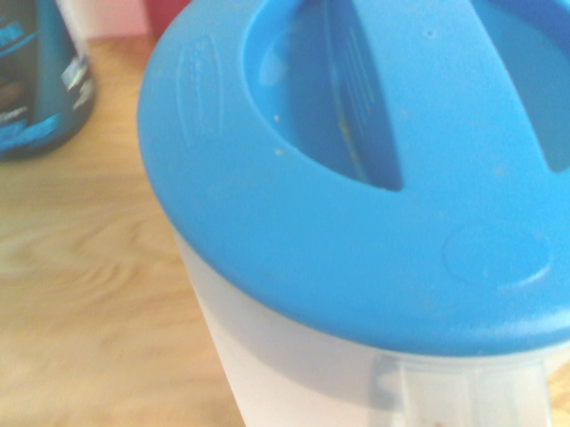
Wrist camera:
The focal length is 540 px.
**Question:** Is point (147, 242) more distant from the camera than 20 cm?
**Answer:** yes

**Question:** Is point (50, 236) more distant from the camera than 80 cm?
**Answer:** no

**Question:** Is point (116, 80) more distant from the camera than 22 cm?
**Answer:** yes

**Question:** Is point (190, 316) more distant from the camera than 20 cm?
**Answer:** yes

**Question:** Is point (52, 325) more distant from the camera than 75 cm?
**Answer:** no

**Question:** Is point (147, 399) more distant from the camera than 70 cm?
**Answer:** no

